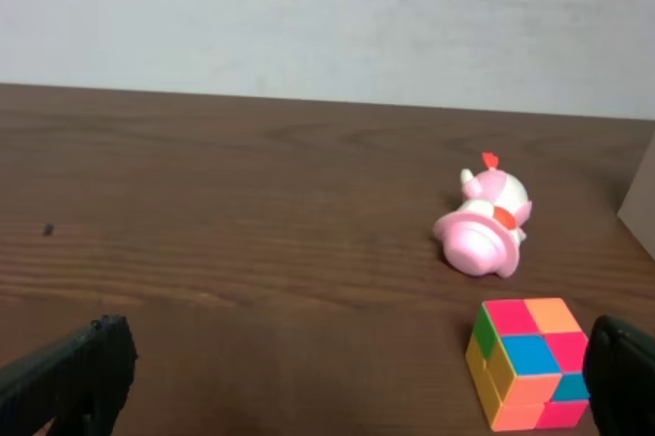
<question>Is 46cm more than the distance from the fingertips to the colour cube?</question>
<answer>Yes.</answer>
